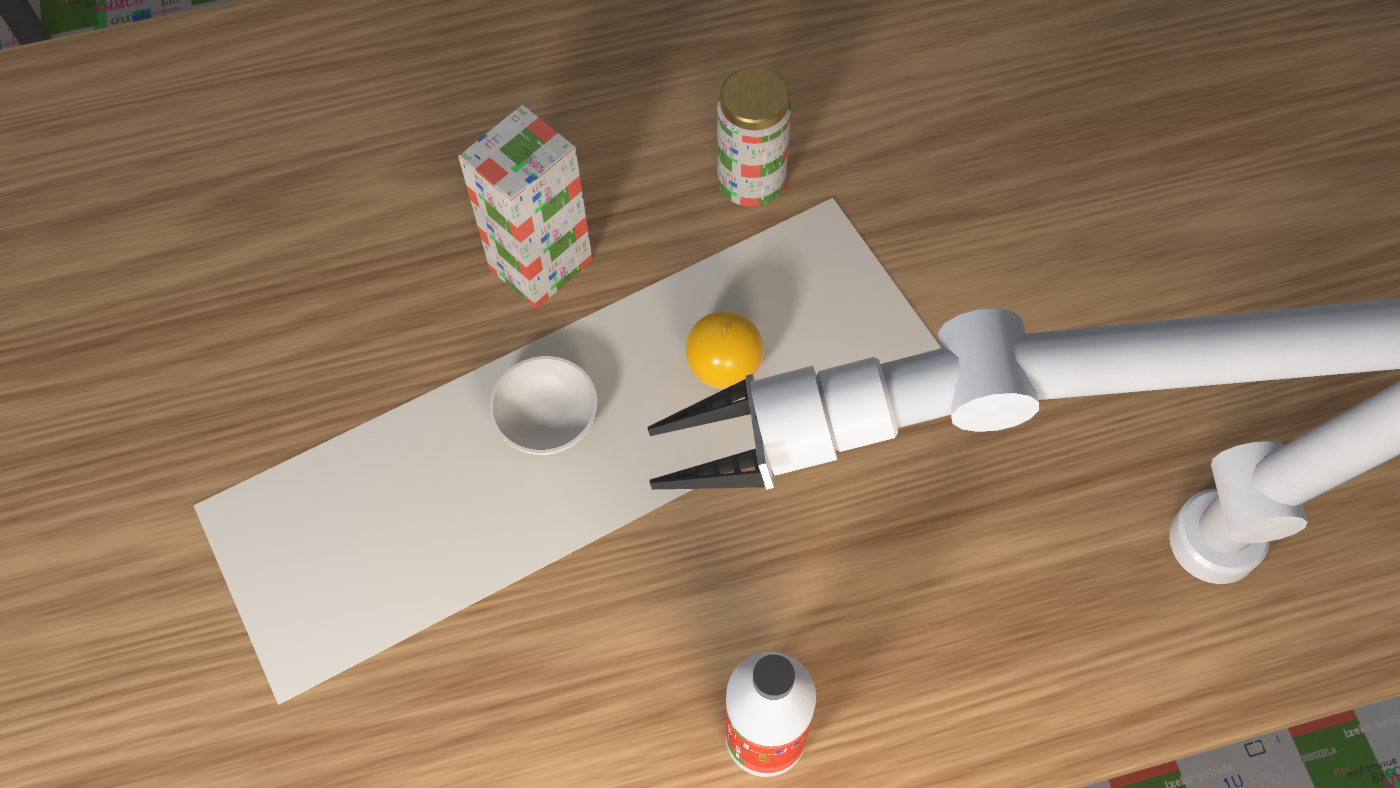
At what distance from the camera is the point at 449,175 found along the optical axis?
1431mm

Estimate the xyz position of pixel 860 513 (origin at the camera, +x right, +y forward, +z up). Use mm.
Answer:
(144, 1262, -107)

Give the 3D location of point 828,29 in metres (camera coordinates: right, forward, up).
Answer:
(0.138, 1.510, 0.391)

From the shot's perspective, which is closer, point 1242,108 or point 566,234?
point 566,234

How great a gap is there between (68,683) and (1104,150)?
43.23 inches

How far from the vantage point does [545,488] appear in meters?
1.275

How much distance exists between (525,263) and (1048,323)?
49.9 centimetres

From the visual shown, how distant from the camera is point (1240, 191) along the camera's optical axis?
1411 mm

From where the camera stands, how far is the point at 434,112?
1466mm

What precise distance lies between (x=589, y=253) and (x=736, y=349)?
0.199 meters

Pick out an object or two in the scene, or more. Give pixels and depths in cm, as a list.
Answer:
- jar [753,136]: 130.1 cm
- box [528,205]: 122.0 cm

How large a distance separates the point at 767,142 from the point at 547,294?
25.5 cm

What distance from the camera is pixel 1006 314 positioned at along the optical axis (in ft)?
3.148

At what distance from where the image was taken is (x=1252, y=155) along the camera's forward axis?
1.431 m

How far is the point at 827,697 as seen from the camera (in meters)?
1.188

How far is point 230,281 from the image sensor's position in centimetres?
137.7

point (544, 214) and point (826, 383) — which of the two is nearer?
point (826, 383)
